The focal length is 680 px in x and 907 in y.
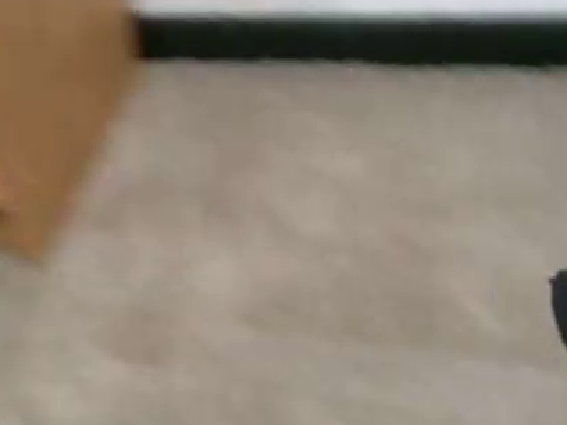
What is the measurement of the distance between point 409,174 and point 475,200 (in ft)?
0.232

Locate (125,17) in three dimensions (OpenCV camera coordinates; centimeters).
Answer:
(-20.3, -18.6, 86.5)

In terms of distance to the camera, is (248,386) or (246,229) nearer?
(248,386)

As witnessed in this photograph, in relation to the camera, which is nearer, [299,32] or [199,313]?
[199,313]

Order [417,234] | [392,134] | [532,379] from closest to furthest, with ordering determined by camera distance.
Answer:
[532,379] → [417,234] → [392,134]

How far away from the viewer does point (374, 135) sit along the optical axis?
30.76 inches

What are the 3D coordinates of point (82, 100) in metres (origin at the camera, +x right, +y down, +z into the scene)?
(-0.229, -0.095, 0.762)

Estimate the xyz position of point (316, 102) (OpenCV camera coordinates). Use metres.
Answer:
(0.036, -0.098, 0.831)

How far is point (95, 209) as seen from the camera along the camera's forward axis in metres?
0.734

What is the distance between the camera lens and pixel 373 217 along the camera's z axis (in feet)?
2.269

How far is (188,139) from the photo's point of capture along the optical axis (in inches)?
31.53

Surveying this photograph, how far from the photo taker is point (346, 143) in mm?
773

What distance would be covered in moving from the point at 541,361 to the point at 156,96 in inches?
20.44

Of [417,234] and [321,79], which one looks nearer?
[417,234]

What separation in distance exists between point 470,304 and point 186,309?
25.3 centimetres

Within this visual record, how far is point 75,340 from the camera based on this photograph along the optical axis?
610 millimetres

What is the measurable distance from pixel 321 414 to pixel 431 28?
0.429m

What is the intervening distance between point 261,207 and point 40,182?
229mm

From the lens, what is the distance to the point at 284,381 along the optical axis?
0.568 metres

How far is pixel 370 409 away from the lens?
1.789 ft

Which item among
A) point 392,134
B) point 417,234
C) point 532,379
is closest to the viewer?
point 532,379

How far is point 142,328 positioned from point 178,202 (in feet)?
0.479

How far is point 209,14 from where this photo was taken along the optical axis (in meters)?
0.883
